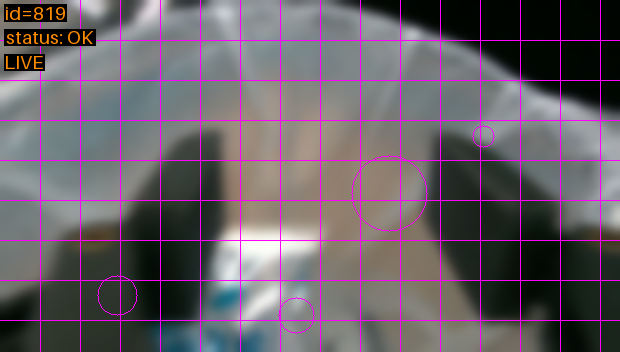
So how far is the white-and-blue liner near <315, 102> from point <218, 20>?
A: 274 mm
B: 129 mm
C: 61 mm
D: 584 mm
C
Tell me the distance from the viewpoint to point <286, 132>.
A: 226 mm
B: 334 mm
A
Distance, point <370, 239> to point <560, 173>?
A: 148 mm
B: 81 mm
A
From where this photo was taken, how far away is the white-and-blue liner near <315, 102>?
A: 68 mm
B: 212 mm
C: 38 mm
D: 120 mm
B
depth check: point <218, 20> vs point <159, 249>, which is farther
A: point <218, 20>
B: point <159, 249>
A
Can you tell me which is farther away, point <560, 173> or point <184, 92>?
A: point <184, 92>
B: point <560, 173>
A
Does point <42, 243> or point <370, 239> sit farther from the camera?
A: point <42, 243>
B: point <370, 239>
B
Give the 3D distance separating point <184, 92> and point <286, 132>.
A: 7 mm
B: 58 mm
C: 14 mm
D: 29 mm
B
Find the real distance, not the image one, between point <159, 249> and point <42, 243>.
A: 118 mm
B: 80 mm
A
